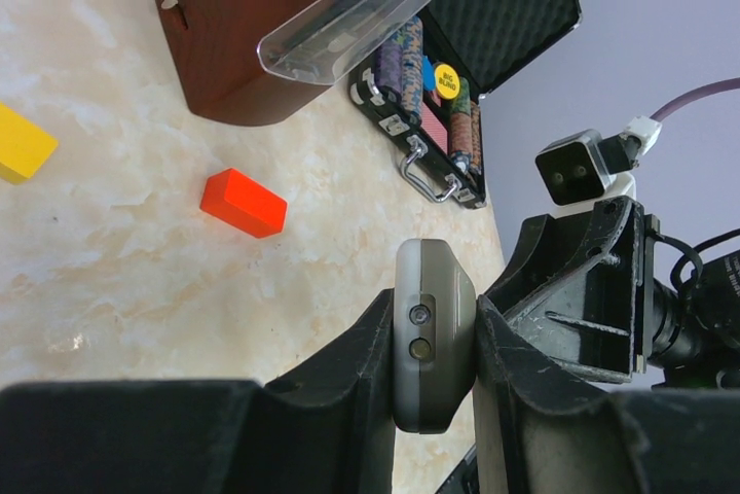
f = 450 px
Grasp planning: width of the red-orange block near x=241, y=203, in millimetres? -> 33 millimetres or so.
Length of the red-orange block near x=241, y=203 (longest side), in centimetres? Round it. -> Around 5 centimetres, longest side.
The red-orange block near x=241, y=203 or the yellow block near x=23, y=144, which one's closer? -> The yellow block, I think.
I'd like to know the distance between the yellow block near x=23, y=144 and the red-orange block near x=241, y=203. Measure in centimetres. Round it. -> Roughly 11 centimetres in a straight line.
